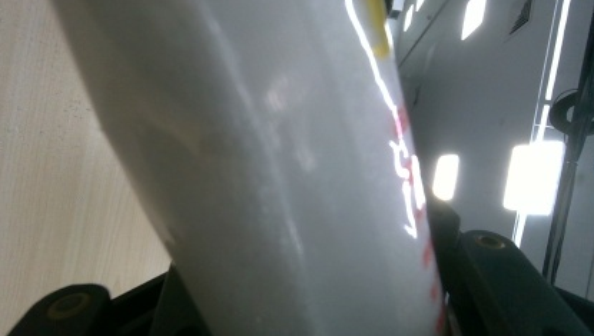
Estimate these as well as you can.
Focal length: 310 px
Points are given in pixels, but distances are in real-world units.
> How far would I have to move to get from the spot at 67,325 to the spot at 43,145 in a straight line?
16.1 cm
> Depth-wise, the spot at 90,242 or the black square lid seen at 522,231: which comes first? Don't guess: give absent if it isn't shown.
absent
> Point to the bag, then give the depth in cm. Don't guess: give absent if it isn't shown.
281,176, 5.4 cm
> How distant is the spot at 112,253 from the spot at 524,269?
28.8 cm
